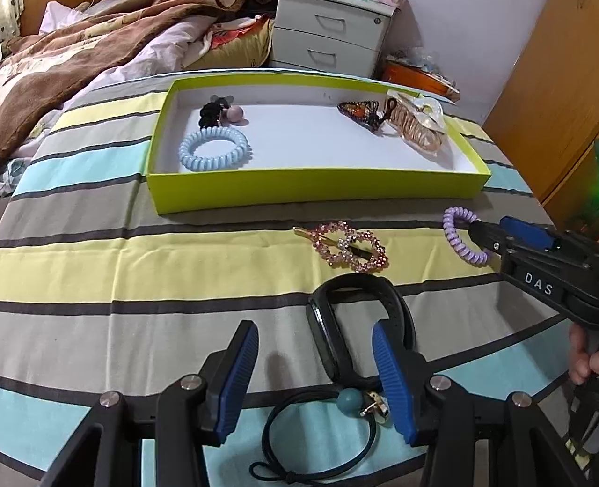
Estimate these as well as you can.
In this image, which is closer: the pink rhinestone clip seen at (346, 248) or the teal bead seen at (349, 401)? the teal bead
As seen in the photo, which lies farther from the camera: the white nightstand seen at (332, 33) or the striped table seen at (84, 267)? the white nightstand
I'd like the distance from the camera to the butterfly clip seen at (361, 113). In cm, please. 26.5 centimeters
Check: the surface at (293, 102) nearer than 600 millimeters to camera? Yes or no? yes
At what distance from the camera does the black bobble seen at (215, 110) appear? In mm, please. 224 millimeters
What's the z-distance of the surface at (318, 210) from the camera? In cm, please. 19.7 centimeters
